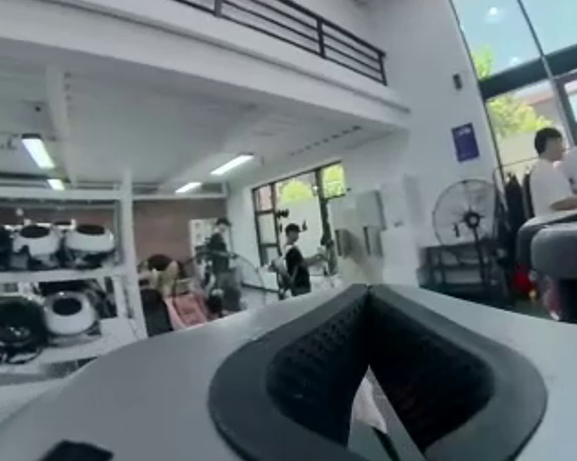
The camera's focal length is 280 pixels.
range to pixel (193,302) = 143.5 in
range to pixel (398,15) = 129.9 in
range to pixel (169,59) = 65.8 in
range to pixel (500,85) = 100.2 in
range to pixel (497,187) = 105.2 in
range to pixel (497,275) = 105.1 in
